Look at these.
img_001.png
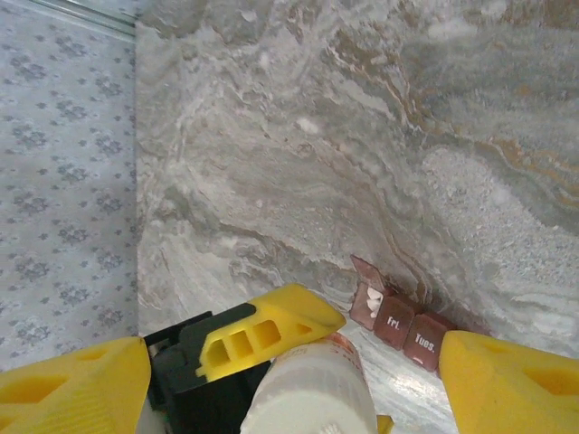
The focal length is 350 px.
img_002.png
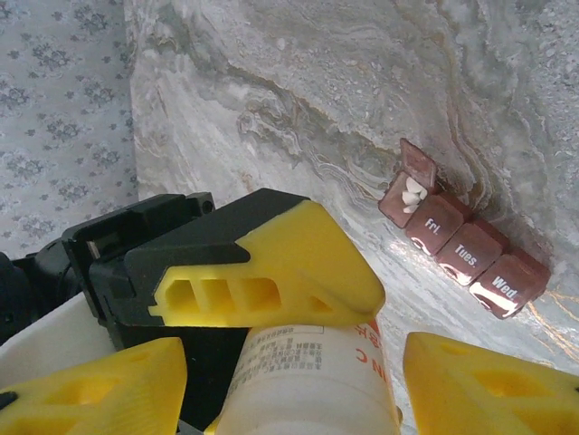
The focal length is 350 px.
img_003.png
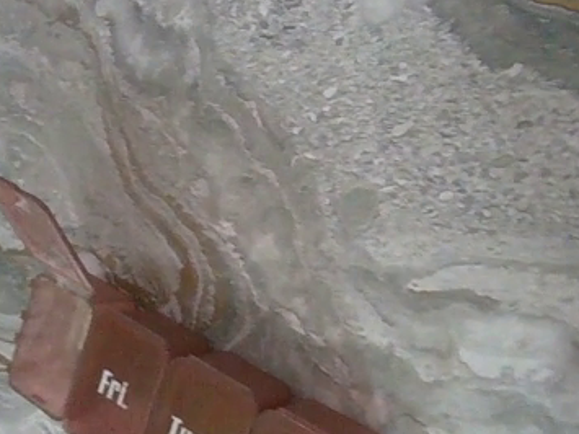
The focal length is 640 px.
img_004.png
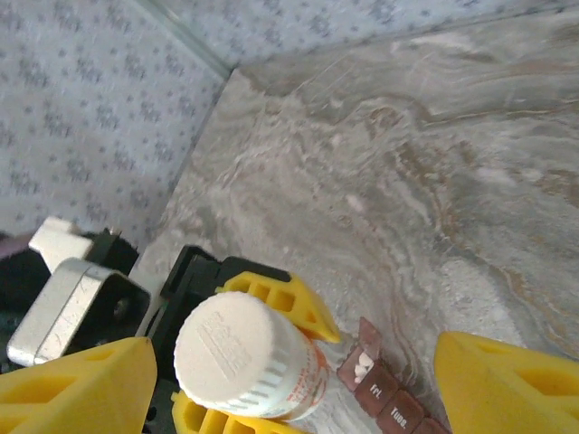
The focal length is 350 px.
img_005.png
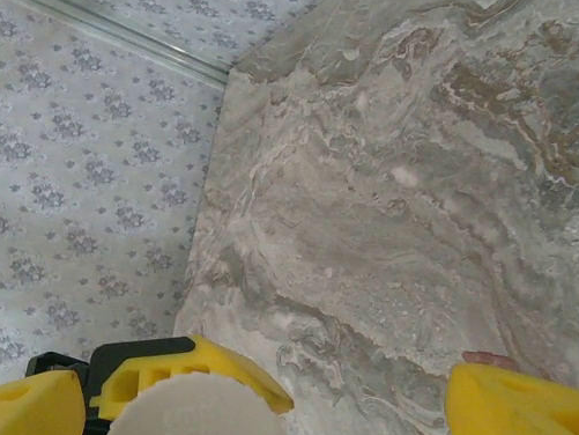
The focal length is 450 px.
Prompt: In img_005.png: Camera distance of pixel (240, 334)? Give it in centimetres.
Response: Approx. 53.2 centimeters.

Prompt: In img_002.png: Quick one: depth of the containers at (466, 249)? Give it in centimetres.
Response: Approx. 22.9 centimeters.

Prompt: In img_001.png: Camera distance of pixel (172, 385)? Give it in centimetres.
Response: Approx. 15.7 centimeters.

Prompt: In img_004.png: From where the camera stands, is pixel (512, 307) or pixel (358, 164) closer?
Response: Pixel (512, 307).

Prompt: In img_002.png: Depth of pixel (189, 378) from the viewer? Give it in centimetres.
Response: Approx. 13.7 centimeters.

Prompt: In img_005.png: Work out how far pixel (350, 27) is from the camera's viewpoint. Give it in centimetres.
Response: Approx. 50.4 centimeters.

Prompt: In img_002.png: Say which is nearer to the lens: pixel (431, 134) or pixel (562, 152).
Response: Pixel (562, 152).

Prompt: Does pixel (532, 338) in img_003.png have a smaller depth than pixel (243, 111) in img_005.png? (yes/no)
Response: Yes.

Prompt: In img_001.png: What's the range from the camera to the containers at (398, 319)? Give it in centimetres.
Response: Approx. 28.7 centimeters.

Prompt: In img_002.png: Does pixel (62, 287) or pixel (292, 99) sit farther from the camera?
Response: Pixel (292, 99).

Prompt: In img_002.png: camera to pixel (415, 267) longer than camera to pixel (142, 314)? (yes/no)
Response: Yes.

